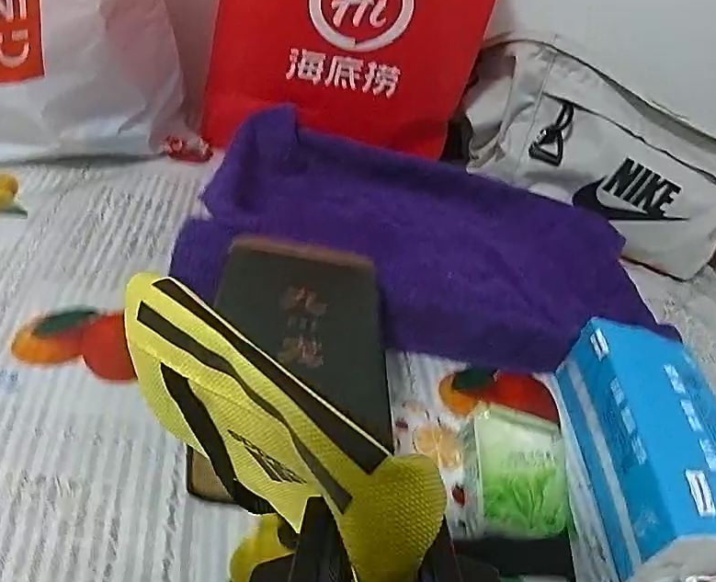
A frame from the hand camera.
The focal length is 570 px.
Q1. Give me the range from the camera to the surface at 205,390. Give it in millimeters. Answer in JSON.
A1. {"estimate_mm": 120}

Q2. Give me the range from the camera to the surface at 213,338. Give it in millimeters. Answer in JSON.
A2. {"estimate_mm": 119}

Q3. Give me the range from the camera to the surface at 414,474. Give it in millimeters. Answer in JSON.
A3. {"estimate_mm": 91}

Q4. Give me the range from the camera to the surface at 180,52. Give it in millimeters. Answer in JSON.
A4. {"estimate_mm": 518}

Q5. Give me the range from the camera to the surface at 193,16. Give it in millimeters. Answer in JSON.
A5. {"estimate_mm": 509}

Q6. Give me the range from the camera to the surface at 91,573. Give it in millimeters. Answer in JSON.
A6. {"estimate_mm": 189}

